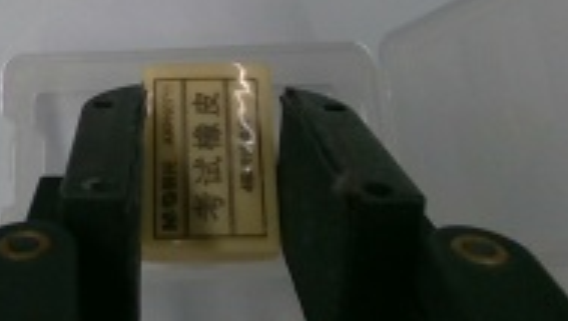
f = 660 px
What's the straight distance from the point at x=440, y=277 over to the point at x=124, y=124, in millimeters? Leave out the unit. 41
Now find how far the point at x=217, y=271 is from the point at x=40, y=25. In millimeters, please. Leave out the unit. 68
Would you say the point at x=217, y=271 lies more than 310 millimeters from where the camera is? No
